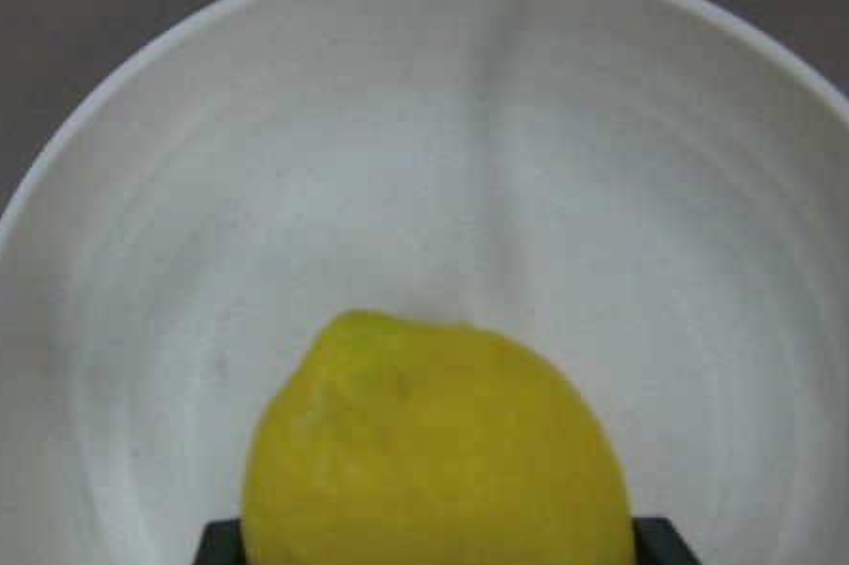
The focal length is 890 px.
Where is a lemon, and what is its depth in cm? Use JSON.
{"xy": [436, 510], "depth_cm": 12.4}
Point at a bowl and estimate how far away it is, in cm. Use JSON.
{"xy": [539, 147], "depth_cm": 18.0}
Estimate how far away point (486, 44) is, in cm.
17.3
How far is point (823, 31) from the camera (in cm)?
17.5
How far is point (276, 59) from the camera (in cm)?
17.4
